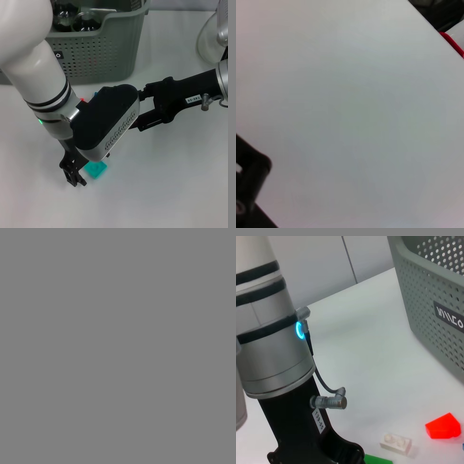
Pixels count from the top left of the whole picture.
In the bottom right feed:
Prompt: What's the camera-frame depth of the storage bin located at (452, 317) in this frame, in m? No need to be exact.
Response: The range from the camera to the storage bin located at (452, 317) is 0.29m.

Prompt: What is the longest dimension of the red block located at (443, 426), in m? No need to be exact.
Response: End to end, the red block located at (443, 426) spans about 0.03m.

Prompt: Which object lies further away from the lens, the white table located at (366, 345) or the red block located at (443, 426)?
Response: When the white table located at (366, 345) and the red block located at (443, 426) are compared by camera distance, the farther is the white table.

